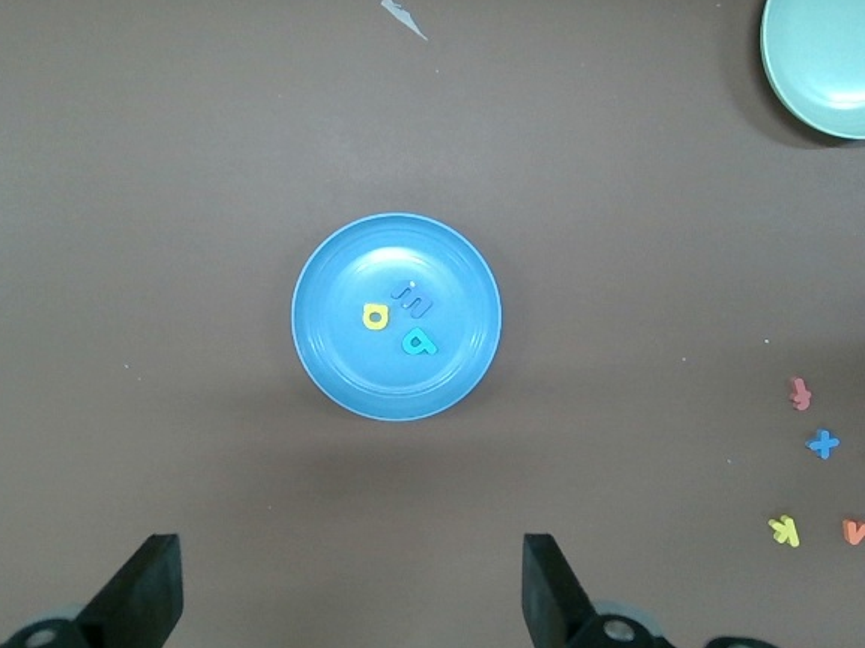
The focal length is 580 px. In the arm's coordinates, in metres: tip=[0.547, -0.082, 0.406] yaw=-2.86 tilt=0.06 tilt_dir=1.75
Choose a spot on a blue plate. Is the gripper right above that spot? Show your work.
Blue plate: pixel (397, 310)
Where the gripper would land: (383, 330)
Error right in the picture ≈ 0.015 m
Error up in the picture ≈ 0.020 m
Picture right, in the arm's axes = (cos(yaw), sin(yaw)) = (cos(-2.86), sin(-2.86)) = (-0.961, -0.278)
Picture up, in the arm's axes = (-sin(yaw), cos(yaw)) = (0.278, -0.961)
Move = error right · picture right + error up · picture up = 0.015 · (-0.961, -0.278) + 0.020 · (0.278, -0.961) = (-0.009, -0.023) m
Goal = tip + move = (0.547, -0.082) + (-0.009, -0.023) = (0.538, -0.105) m
Length of the move = √((-0.009)² + (-0.023)²) = 0.025 m
Lined up (within 0.02 m)? 0.025 ≥ 0.02, so no
